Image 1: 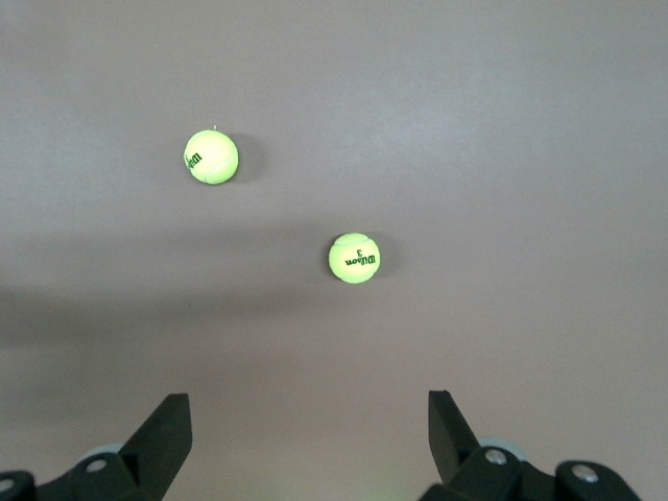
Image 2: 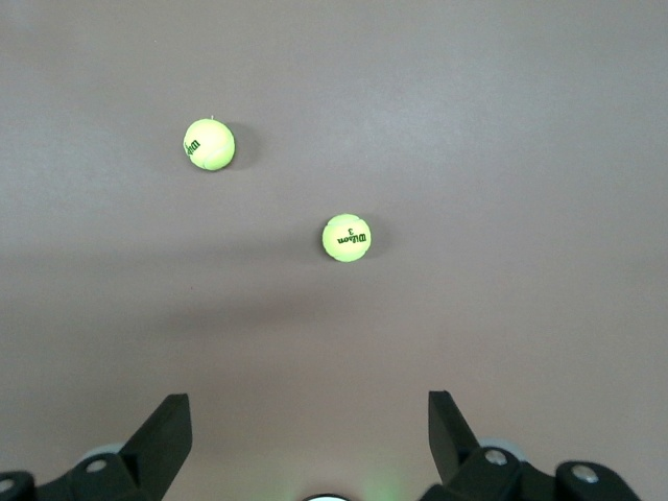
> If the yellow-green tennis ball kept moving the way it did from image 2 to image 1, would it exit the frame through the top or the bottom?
The top
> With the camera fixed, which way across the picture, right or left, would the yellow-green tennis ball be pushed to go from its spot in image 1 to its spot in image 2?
Right
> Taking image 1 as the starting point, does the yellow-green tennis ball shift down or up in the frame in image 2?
Down
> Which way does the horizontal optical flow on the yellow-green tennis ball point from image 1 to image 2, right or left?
Right
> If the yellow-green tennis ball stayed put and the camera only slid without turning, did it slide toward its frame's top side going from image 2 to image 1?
No
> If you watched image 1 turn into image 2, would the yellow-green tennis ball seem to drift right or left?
Right
